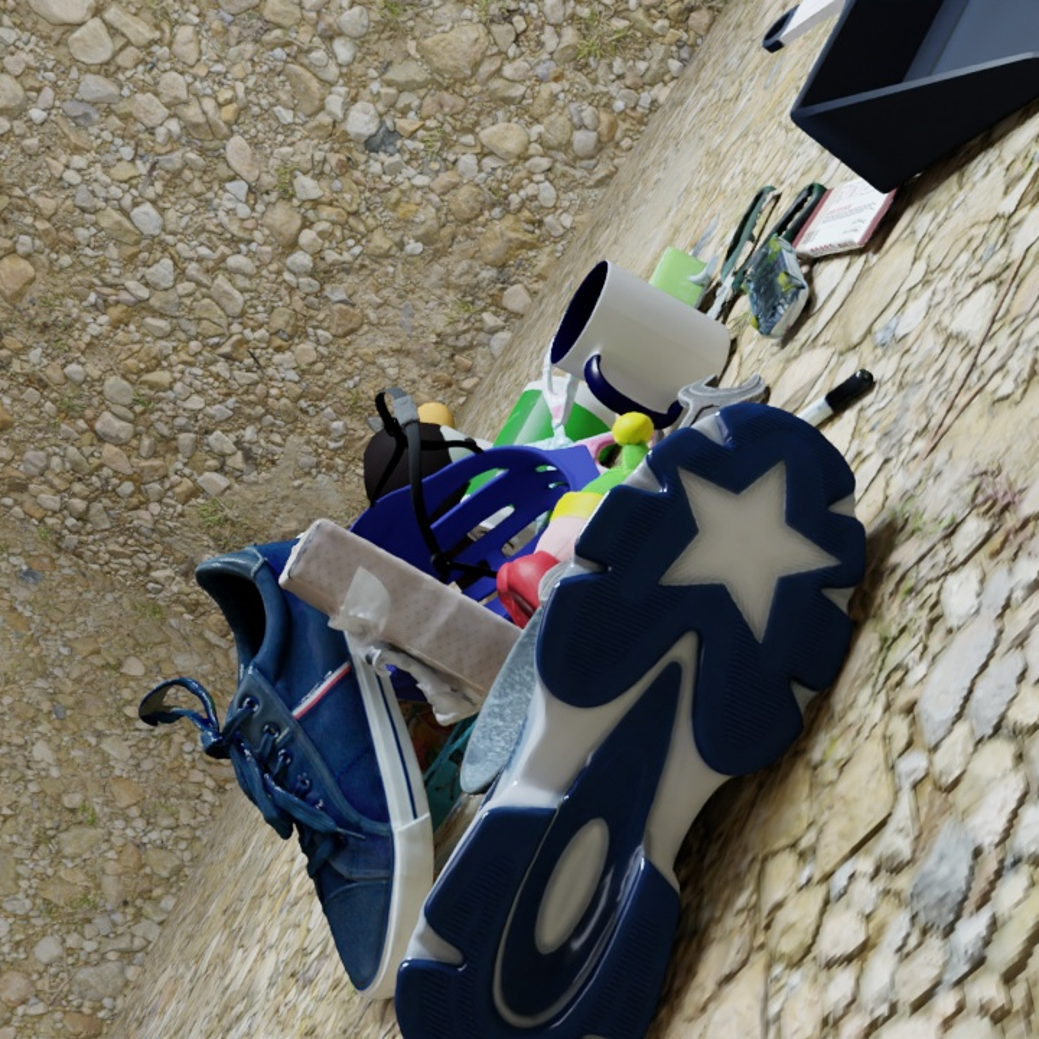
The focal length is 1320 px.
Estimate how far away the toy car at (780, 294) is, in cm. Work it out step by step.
Edges: (759, 245), (787, 336)
Actual span: about 5.7 cm
Apparent span = sqrt((787 - 759)^2 + (336 - 245)^2) = 95 px
Depth = focal length * actual span / apparent span = 1320 * 5.7 / 95 = 79.2 cm
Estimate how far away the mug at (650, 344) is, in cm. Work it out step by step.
Edges: (572, 297), (718, 377)
Actual span: about 11.2 cm
Apparent span = sqrt((718 - 572)^2 + (377 - 297)^2) = 166 px
Depth = focal length * actual span / apparent span = 1320 * 11.2 / 166 = 89.1 cm
